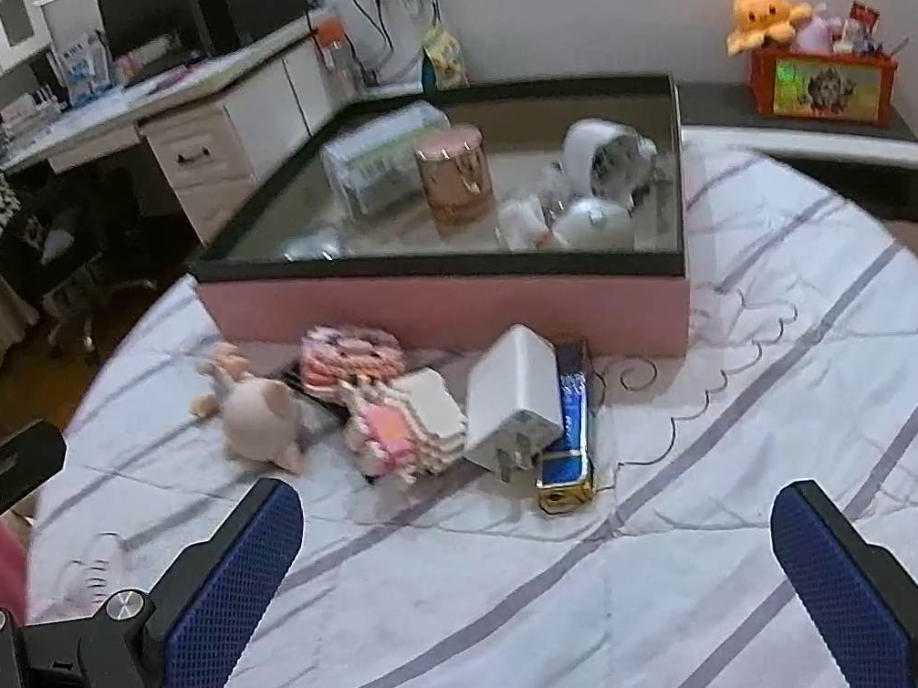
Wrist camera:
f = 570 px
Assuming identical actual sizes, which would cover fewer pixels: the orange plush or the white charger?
The orange plush.
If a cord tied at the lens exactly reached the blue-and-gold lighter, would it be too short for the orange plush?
Yes.
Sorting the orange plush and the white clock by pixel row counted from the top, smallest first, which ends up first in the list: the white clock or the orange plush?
The orange plush.
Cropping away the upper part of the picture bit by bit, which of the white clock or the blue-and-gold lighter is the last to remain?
The blue-and-gold lighter.
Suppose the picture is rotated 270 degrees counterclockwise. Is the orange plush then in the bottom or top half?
Bottom.
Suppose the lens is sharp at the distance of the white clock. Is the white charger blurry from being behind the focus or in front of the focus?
In front of the focus.
